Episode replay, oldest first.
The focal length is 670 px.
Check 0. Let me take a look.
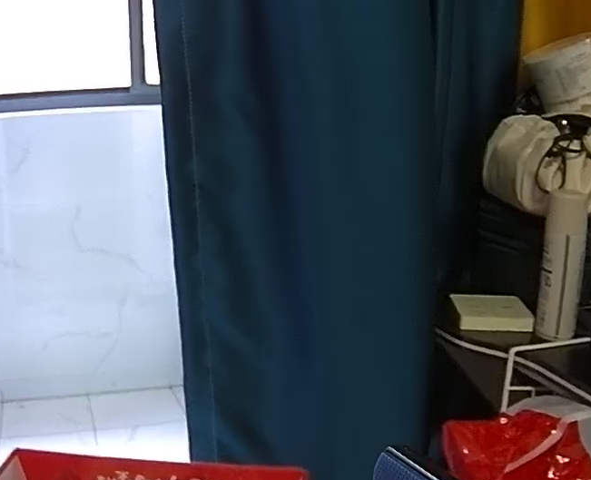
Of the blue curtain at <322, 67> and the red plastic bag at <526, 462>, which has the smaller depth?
red plastic bag
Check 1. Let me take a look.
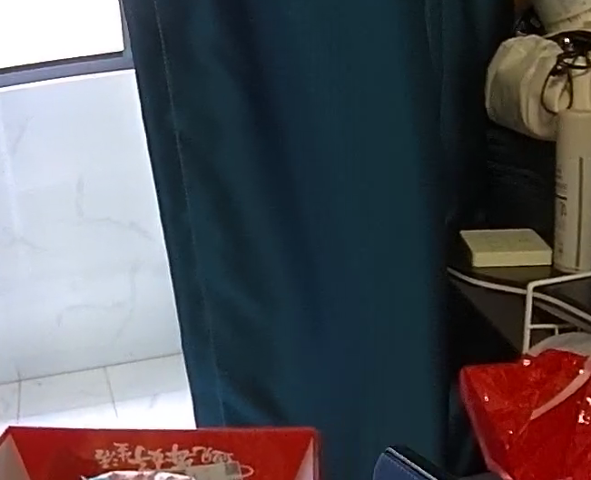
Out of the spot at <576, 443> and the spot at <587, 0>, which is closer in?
spot at <576, 443>
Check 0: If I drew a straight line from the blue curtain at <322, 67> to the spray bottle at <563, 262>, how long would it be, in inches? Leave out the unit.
12.3
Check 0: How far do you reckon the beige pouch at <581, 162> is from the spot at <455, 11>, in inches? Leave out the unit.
9.0
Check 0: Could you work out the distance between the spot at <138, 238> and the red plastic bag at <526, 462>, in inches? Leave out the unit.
74.6
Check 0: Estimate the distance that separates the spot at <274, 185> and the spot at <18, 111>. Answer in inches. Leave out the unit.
68.5
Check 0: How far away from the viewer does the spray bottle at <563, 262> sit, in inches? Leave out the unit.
26.3
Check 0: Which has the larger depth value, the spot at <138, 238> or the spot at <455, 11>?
spot at <138, 238>
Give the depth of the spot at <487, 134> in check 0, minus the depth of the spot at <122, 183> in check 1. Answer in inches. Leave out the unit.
-53.2
